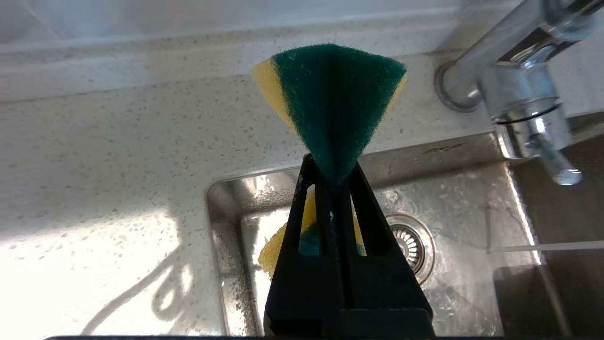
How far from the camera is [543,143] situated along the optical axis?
0.215 metres

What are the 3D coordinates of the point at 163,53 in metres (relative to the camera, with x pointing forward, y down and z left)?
(0.231, -0.092, 0.106)

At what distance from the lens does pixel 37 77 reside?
8.80 inches

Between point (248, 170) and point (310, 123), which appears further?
point (248, 170)

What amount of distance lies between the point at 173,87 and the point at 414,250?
41.9 cm

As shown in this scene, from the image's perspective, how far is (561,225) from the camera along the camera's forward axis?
45.7cm

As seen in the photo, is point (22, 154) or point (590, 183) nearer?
point (22, 154)

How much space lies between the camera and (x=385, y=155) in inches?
12.38

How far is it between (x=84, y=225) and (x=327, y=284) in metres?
0.224

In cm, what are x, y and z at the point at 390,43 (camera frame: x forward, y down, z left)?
(28.6, -12.3, -8.2)

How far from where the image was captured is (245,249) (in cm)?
45.0

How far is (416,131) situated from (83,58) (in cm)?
28.4

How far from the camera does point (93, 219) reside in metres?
0.227

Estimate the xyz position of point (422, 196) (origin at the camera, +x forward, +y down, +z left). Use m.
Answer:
(0.509, 0.036, -0.200)

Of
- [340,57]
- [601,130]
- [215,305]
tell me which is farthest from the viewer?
[601,130]

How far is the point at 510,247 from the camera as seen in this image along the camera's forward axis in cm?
49.8

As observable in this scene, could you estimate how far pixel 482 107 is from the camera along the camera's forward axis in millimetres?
299

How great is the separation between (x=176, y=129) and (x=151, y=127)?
0.020 meters

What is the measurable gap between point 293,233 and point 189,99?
0.701ft

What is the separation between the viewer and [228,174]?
254 millimetres

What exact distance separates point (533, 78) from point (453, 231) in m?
0.336

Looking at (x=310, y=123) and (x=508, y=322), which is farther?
(x=508, y=322)

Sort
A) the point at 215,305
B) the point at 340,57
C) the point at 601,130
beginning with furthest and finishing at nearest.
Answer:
the point at 601,130, the point at 215,305, the point at 340,57
